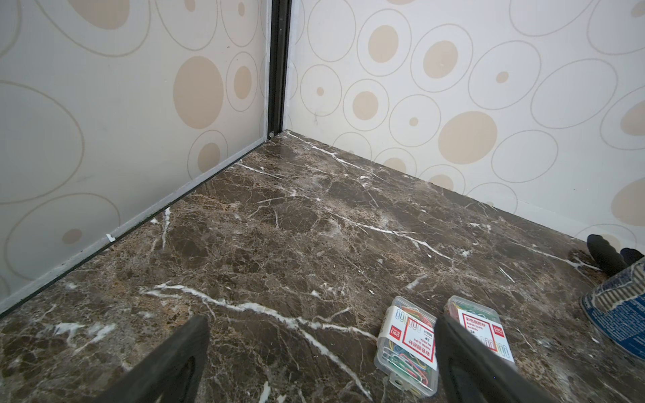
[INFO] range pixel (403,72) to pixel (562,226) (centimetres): 46.4
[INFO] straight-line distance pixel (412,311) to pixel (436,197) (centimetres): 29.1
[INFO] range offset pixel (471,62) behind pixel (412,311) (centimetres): 17.9
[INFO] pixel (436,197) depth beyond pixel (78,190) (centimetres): 20.0
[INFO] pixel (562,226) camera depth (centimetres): 48.7
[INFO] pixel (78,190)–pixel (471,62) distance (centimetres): 62.4
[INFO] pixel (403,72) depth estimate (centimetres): 45.9
